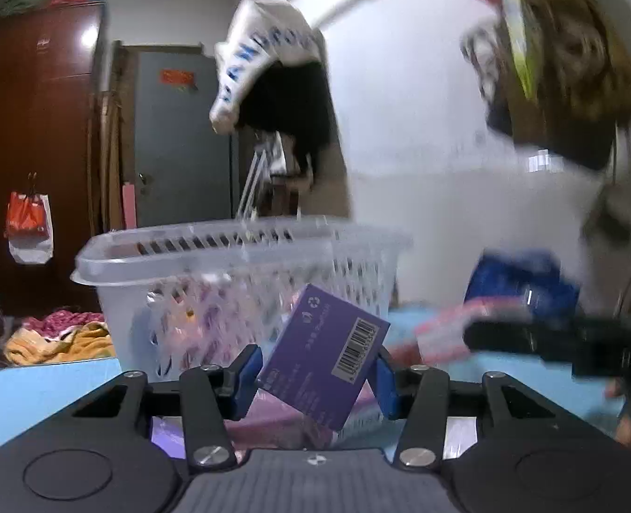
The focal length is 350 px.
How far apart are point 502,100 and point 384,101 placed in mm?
618

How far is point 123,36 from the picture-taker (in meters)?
2.127

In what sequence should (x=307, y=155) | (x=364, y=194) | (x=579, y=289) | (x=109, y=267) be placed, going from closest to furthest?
(x=109, y=267) → (x=579, y=289) → (x=364, y=194) → (x=307, y=155)

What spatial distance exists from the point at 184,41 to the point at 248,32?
185.5 centimetres

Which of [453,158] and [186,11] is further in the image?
[186,11]

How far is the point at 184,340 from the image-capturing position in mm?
223

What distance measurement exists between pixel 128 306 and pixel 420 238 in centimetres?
91.9

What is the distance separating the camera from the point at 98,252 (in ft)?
0.834

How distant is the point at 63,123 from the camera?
5.450 ft

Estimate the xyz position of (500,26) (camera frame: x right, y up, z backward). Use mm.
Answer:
(319, 403, -443)

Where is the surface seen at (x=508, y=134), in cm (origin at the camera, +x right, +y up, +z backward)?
(33.6, 21.7, -51.7)

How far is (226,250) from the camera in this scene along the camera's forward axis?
0.217 metres

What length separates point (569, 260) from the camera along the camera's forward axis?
1.951 feet

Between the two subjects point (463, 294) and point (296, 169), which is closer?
point (463, 294)

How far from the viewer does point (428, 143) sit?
3.057 ft

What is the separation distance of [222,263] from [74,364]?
233 millimetres

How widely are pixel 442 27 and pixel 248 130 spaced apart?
6.410ft

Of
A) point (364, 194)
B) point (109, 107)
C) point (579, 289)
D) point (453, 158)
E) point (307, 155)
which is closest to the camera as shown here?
point (579, 289)

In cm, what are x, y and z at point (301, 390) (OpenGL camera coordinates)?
(-0.5, -4.9, -12.1)

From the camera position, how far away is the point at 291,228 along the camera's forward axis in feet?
1.430

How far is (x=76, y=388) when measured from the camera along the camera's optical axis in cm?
24.8

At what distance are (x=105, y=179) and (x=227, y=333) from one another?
2.465 metres

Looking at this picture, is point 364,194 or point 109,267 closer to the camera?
point 109,267
